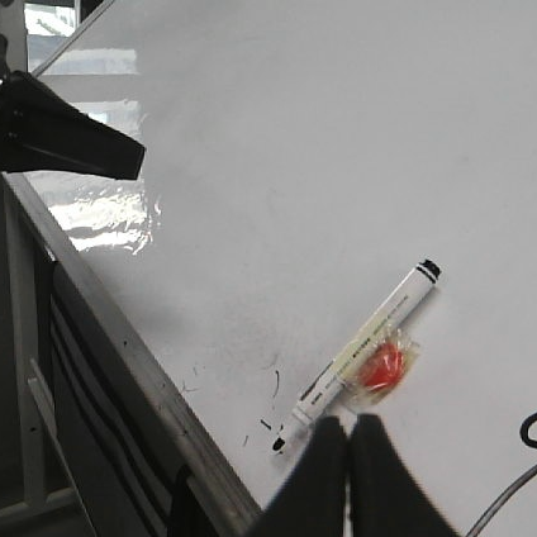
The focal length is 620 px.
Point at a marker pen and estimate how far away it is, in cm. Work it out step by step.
Pixel: (424, 275)
Edges: (274, 447), (435, 263)
Span in the image = sqrt((435 - 274)**2 + (447 - 263)**2) = 244 px
Real span ~ 14.2 cm
Distance from the camera = focal length * real span / span in the image = 620 * 14.2 / 244 = 36.1 cm
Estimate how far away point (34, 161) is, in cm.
31.8
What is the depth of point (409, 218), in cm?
40.2
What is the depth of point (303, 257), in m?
0.433
